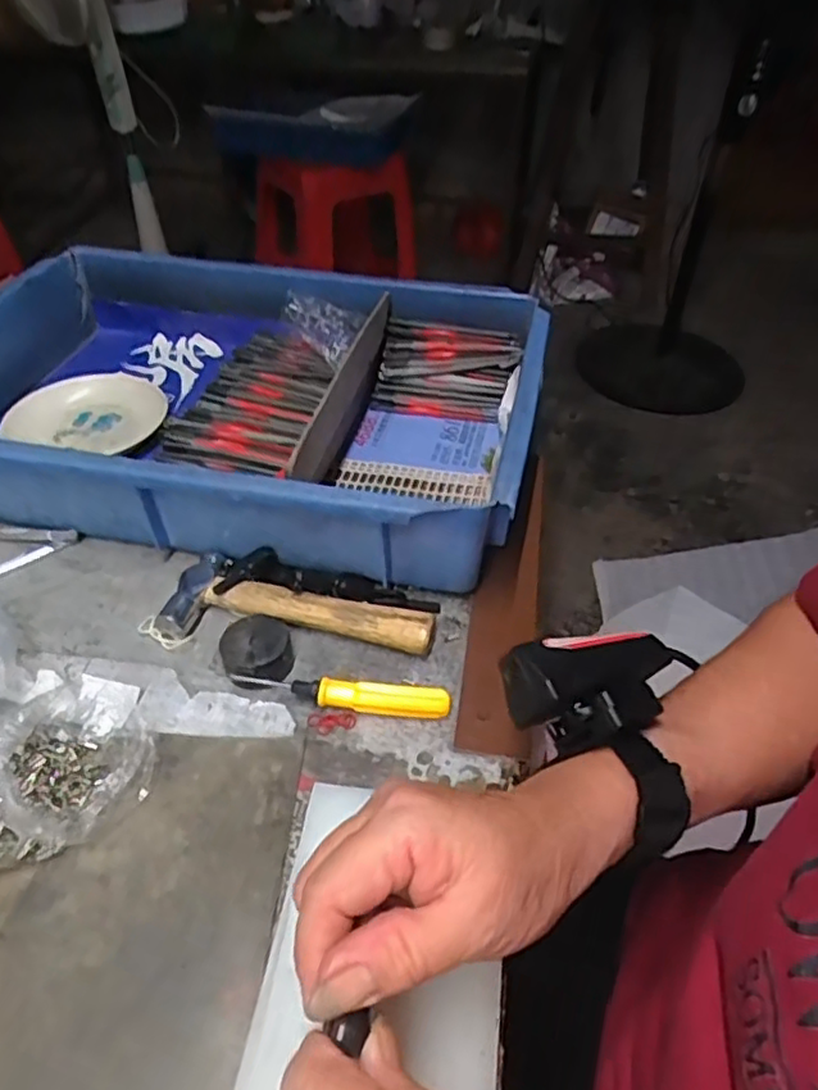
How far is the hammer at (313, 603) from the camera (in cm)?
42.4
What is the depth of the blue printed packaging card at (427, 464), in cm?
54.5
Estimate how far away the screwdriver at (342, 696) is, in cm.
38.3
